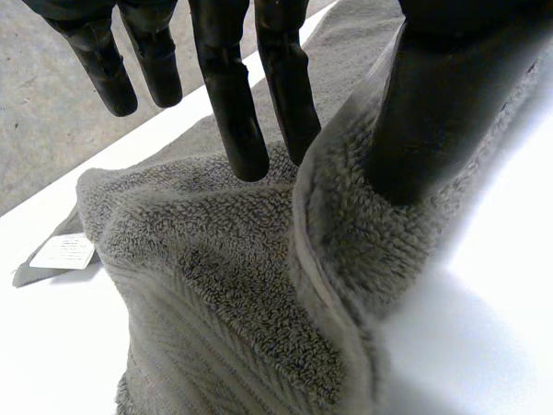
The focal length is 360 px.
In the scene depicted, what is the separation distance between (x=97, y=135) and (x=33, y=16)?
0.193 m

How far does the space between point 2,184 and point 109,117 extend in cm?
19.6

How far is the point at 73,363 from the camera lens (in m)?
0.242

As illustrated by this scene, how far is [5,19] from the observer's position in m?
0.524

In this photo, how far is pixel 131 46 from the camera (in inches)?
24.75

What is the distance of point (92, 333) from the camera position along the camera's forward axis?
0.259 metres

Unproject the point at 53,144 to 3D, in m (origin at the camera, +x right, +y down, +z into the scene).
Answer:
(-0.367, -0.105, 0.589)

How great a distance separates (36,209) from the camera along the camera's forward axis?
52.1 centimetres

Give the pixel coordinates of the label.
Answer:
(64, 251)

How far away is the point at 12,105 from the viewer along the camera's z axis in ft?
1.795

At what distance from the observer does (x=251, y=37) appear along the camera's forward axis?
75.4 centimetres

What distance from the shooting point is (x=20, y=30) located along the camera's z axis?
53.6 cm

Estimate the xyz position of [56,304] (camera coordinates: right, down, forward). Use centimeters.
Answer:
(-18.3, 8.1, 29.7)
